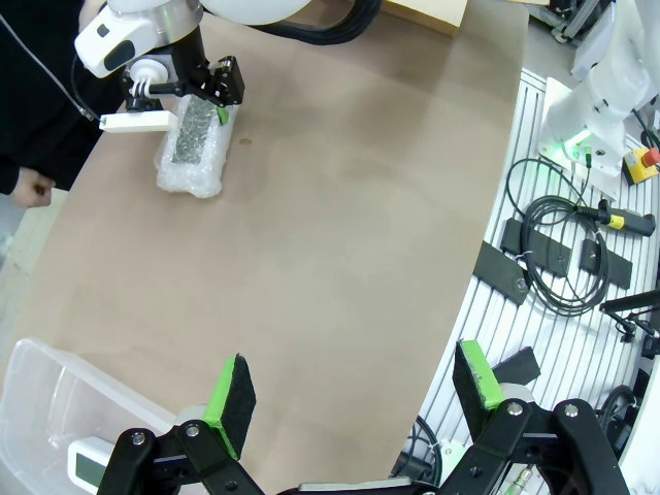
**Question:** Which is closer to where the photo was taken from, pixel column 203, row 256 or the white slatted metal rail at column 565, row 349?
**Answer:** Pixel column 203, row 256

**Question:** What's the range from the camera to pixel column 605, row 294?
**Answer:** 61.3 cm

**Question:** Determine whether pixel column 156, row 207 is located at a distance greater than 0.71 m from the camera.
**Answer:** No

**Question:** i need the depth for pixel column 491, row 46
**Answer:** 56.2 cm

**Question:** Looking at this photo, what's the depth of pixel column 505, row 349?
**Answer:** 59.4 cm

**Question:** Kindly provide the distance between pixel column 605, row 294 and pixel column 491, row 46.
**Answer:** 53.6 cm

